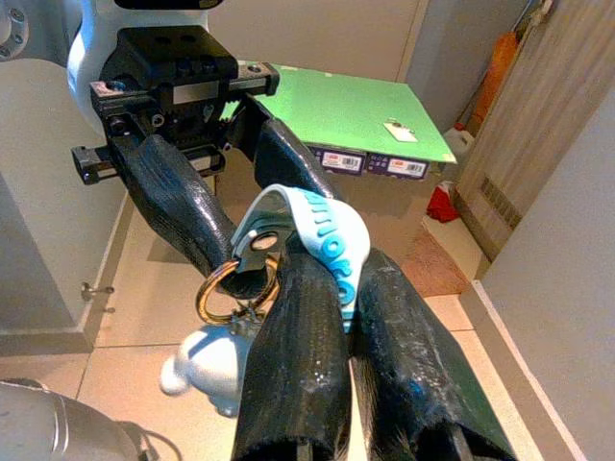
From where this photo was taken, how far away is point x=314, y=164? Report lengths in centimetres. Number only.
14.2
Please report the distance between the lens and point x=99, y=393. Report lengths in centimetres. Number only.
87.4
distance camera point x=418, y=218
Report lengths in centimetres. Number only.
91.7
Point x=362, y=144 vs point x=75, y=55: is the first one farther from the camera? Answer yes or no.
yes
What distance separates point x=513, y=216 from point x=75, y=55? Report lengths in centimetres. Number only.
127.4
